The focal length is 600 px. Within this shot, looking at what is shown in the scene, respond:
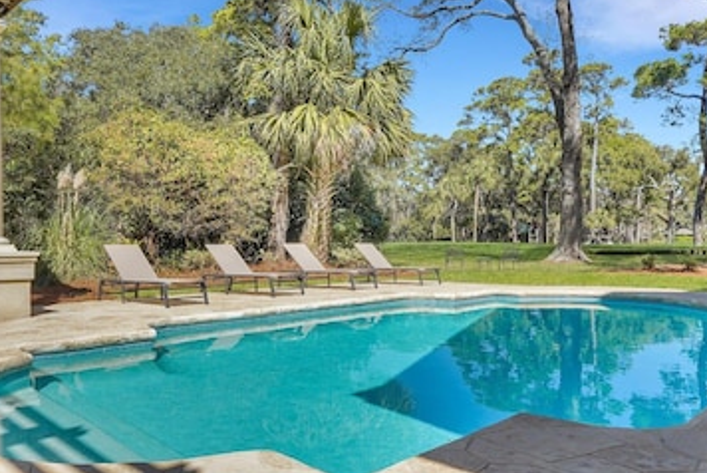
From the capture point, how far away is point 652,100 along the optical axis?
26.7 meters

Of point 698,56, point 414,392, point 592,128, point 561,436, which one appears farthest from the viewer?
point 592,128

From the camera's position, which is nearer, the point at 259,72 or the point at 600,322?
the point at 600,322

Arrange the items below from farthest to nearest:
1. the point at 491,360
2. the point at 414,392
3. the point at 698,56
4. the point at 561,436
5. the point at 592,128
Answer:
the point at 592,128 > the point at 698,56 > the point at 491,360 > the point at 414,392 > the point at 561,436

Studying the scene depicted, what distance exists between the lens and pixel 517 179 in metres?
39.2

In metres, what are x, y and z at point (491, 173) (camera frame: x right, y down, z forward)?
(9.13, -4.15, 39.85)

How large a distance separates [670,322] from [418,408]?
5.85m

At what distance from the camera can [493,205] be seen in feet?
148

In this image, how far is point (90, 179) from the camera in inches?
441

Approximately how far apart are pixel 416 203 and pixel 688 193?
2313 cm

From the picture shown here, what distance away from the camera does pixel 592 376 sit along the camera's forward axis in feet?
21.5

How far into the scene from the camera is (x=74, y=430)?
4.29 m

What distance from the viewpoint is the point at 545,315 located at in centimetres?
999

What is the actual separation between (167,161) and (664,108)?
23.0 metres

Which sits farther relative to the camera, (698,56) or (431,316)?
(698,56)

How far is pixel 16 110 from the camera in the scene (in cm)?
1218

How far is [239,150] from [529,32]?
11.2 meters

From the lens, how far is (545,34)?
781 inches

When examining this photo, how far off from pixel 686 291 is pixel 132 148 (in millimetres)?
10639

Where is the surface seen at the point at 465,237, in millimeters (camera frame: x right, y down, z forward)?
(8954, 90, 48044)

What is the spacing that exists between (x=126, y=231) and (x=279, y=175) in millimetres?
3477

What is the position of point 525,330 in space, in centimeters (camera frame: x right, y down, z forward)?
(254, 140, 890)

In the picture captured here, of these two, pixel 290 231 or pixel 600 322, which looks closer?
pixel 600 322
